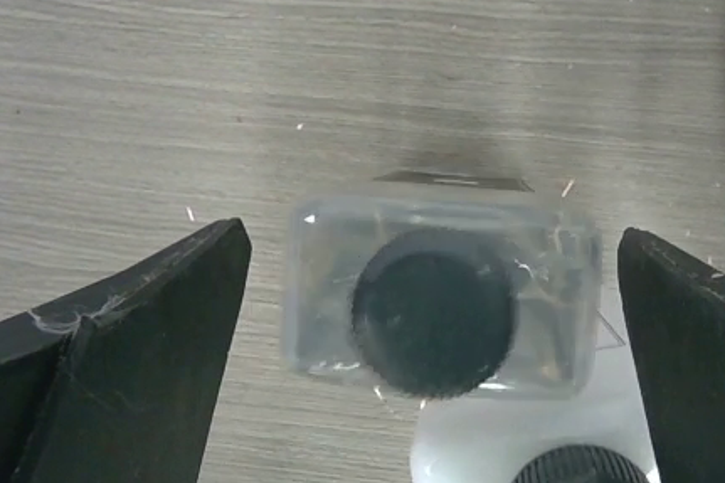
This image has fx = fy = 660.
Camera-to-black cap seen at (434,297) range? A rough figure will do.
The camera sees the black cap seen at (434,297) at a depth of 13 centimetres.

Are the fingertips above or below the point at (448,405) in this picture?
The fingertips appear above the point at (448,405) in the picture.

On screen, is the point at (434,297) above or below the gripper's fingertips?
In the image, the point at (434,297) is below the gripper's fingertips.

